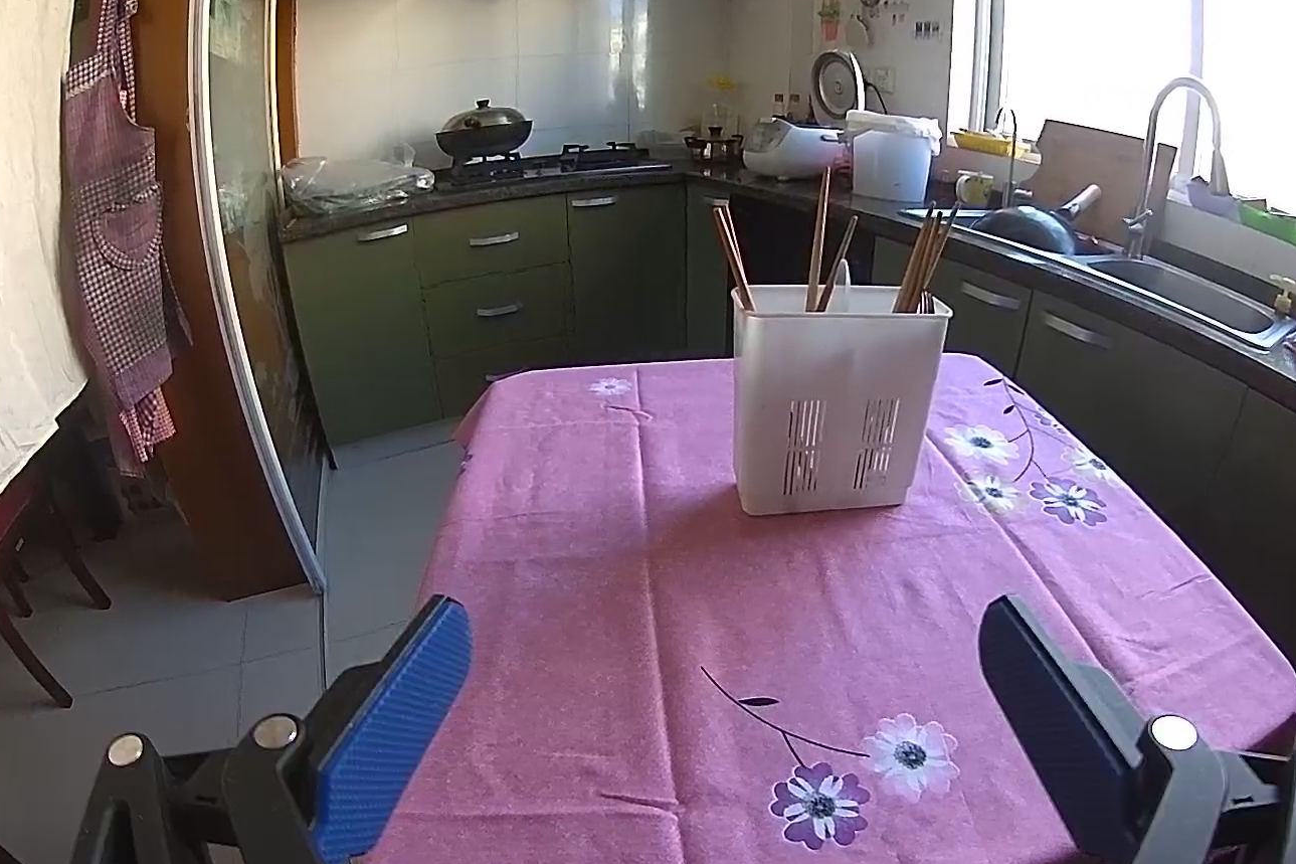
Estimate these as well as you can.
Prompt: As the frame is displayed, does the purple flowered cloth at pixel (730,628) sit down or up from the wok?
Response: down

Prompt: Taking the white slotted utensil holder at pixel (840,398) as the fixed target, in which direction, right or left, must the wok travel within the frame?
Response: right

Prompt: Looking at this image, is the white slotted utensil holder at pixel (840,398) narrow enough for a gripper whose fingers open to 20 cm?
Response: yes

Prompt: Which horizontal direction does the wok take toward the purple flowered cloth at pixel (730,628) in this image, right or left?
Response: right

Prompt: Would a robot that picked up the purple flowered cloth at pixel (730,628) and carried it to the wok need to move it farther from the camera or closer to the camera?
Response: farther

